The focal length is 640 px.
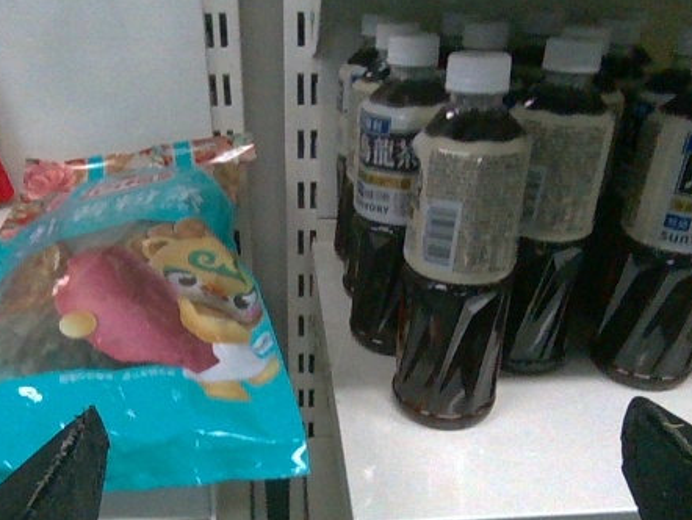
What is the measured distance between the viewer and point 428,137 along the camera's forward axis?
0.33m

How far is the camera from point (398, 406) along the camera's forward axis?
0.40m

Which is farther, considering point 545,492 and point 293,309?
point 293,309

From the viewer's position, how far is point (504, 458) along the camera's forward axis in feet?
1.17

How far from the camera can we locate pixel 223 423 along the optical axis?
256mm

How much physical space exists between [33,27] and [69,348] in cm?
34.0

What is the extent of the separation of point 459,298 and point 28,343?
0.22 m

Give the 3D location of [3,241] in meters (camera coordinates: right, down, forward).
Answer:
(-0.250, -0.013, 0.444)

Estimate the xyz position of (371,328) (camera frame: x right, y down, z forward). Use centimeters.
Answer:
(1.8, 4.9, 44.4)

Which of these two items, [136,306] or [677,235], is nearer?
[136,306]

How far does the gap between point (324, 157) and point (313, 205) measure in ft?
0.16

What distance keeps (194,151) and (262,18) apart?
12.7 centimetres

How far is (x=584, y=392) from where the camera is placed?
410 millimetres

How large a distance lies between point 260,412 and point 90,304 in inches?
4.38

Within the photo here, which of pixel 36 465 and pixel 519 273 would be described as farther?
pixel 519 273

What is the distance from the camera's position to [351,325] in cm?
46.5

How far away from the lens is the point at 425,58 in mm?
380

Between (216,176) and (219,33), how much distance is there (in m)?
0.13

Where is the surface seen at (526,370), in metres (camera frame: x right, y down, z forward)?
(0.120, 0.074, 0.421)

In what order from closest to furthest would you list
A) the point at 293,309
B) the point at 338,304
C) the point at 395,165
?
1. the point at 395,165
2. the point at 338,304
3. the point at 293,309

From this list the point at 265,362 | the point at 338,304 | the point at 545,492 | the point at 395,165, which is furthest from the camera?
the point at 338,304

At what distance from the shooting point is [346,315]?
49.5 centimetres

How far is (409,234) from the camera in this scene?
0.35 m
